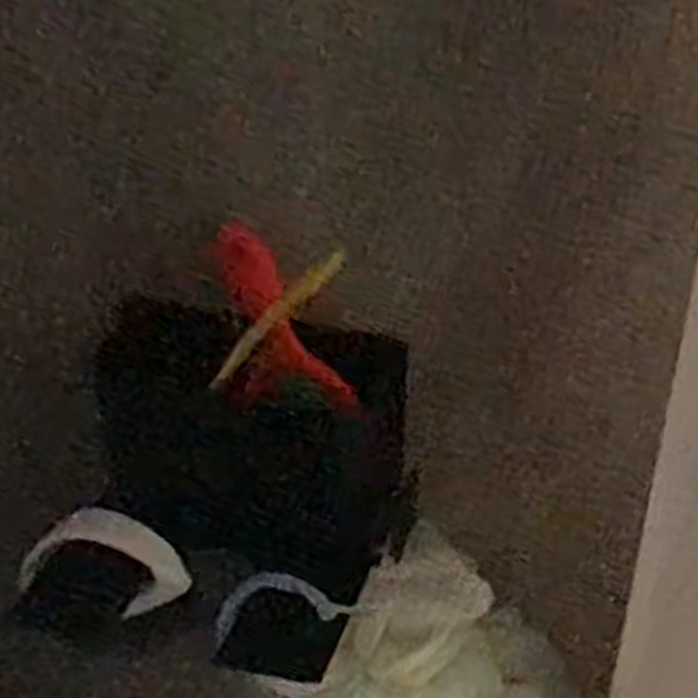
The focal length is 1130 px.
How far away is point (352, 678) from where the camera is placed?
1.594 ft

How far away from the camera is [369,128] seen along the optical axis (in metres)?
0.468

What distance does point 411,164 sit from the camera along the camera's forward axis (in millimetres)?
483

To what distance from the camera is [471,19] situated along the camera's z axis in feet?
1.532

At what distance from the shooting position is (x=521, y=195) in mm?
509

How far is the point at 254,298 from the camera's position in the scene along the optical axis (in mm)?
482

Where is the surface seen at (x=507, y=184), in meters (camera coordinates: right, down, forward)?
(0.070, -0.070, 0.504)

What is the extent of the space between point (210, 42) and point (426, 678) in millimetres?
275

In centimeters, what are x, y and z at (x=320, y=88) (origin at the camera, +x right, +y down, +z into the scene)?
(-1.0, -9.6, 44.7)

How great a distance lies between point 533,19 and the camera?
18.75 inches

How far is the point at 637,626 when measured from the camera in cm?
46.3

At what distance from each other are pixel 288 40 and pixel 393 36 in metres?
0.046

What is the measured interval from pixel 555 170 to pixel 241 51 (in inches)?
6.21

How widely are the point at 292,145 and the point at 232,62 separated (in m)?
0.045

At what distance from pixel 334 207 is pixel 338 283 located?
34 mm

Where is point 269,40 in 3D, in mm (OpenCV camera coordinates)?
(-27, -107, 425)

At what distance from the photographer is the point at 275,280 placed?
18.99 inches

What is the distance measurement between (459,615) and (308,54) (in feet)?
0.792
